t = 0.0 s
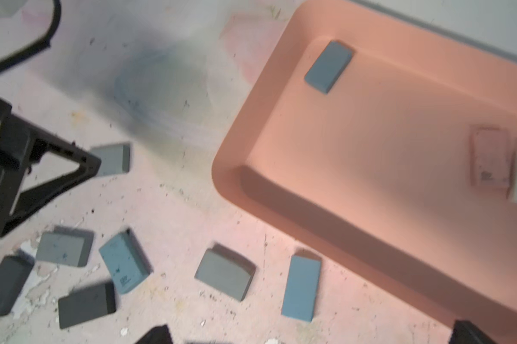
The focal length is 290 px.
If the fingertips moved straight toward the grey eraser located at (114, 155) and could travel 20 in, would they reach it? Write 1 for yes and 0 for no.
1
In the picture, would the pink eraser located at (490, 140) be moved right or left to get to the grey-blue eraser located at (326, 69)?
left
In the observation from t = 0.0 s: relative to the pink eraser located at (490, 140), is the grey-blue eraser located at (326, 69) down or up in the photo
up
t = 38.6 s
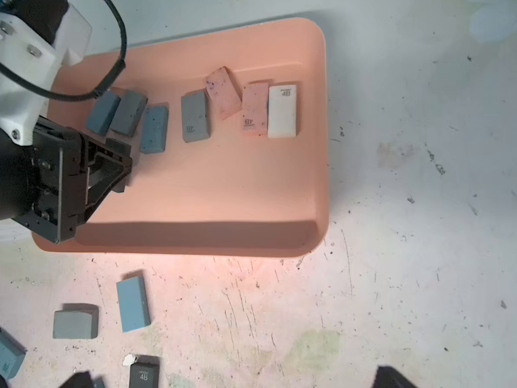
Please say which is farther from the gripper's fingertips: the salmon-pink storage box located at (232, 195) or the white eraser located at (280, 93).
the white eraser
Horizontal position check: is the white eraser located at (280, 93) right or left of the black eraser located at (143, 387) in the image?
right
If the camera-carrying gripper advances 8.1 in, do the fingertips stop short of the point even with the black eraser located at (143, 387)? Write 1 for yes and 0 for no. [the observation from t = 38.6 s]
0
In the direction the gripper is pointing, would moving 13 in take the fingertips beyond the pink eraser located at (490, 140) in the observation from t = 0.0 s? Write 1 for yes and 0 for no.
1
